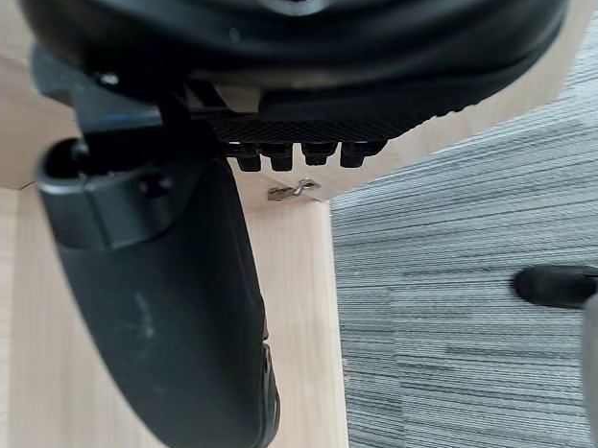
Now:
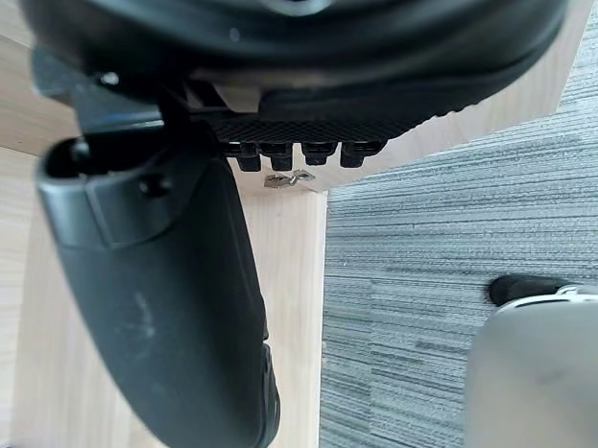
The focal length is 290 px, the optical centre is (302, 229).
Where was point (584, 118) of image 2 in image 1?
[582, 103]
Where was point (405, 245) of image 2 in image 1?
[419, 247]
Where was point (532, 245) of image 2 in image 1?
[551, 234]
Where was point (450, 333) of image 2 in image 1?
[480, 334]
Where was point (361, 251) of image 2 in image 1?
[373, 259]
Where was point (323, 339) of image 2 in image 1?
[343, 355]
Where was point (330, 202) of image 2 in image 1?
[334, 211]
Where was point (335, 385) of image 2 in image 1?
[362, 404]
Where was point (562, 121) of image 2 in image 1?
[562, 107]
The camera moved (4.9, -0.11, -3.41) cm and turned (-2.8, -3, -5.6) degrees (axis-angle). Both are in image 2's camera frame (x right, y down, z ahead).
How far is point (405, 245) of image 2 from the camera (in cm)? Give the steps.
Match in image 1: (419, 247)
Lens distortion: small
With the camera's turn undone = (419, 247) rotated by (2.8, 3, 5.6) degrees = (435, 245)
Disparity in x = 435 - 405 = 30 px
Pixels from centre = 435 - 302 = 133 px
Depth = (focal length * move right - pixels from centre * move ahead) / disparity = (290 * 4.9 - 133 * (-3.41)) / 30 = (1421 - (-453.53)) / 30 = 1874.53 / 30 = 62.5 cm
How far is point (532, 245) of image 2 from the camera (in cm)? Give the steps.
Match in image 1: (551, 234)
Lens distortion: small
With the camera's turn undone = (551, 234) rotated by (2.8, 3, 5.6) degrees = (577, 246)
Disparity in x = 577 - 532 = 45 px
Pixels from centre = 577 - 302 = 275 px
Depth = (focal length * move right - pixels from centre * move ahead) / disparity = (290 * 4.9 - 275 * (-3.41)) / 45 = (1421 - (-937.75)) / 45 = 2358.75 / 45 = 52.4 cm
